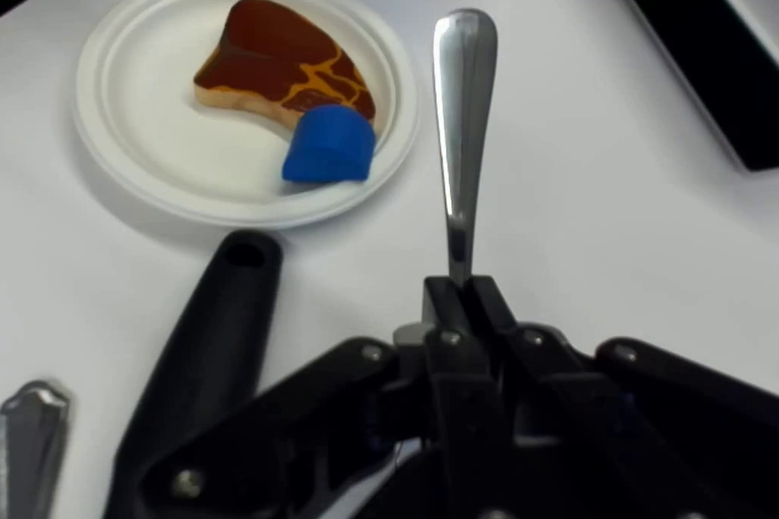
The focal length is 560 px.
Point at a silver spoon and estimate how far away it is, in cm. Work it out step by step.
Position in the image: (466, 107)
Edge pixels: (465, 8), (465, 280)
Apparent size = 280 - 8 = 272 px
Real size ≈ 8.0 cm
Depth = focal length · real size / apparent size = 560 · 8.0 / 272 = 16.5 cm
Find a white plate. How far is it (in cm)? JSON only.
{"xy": [162, 151], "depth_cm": 24.0}
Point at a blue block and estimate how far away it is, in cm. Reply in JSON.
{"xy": [329, 144], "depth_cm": 22.1}
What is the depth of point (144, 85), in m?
0.254
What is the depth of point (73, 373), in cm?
19.4
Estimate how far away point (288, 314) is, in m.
0.216
